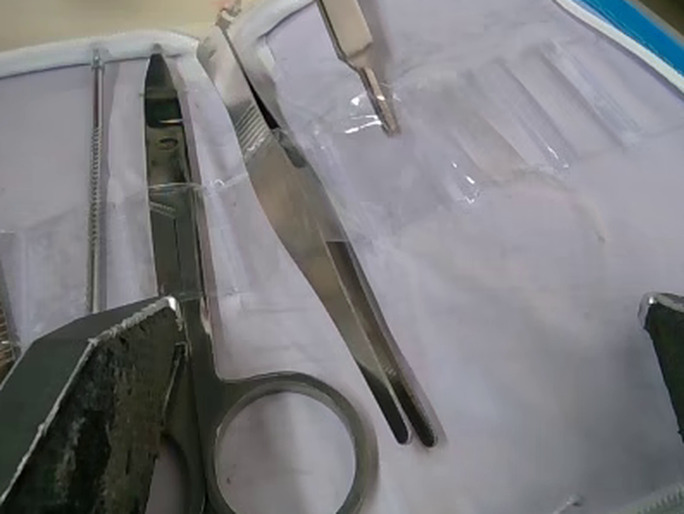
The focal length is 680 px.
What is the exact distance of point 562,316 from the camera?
0.342 feet

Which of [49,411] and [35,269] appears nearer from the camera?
[49,411]

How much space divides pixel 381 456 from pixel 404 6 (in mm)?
109

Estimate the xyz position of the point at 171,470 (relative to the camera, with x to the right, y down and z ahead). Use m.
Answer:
(-0.024, 0.029, 0.093)

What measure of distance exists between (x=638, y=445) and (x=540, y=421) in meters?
0.013

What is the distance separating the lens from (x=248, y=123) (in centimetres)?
14.1

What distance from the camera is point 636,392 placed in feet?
0.314

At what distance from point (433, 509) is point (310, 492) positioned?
0.055 feet

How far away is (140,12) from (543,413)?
0.519 ft

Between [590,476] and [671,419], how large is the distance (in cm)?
1.4

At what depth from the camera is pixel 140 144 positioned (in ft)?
0.463

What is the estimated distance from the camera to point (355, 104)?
0.141 metres

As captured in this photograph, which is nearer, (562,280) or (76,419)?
(76,419)

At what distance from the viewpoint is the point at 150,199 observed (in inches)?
5.02

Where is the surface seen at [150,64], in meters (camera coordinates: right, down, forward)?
(-0.045, -0.045, 0.160)

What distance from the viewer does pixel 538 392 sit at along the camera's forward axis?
0.097 m

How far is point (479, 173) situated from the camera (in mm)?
123

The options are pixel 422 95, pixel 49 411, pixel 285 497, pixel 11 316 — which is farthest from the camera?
pixel 422 95

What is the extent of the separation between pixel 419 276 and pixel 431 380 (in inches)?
0.74

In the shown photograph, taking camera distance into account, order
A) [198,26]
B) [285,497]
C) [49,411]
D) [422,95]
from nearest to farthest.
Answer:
[49,411] → [285,497] → [422,95] → [198,26]

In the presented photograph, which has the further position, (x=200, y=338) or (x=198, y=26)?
(x=198, y=26)

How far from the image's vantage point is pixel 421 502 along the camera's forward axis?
0.089 meters

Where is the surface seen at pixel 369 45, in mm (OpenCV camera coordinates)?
(6, -46, 149)
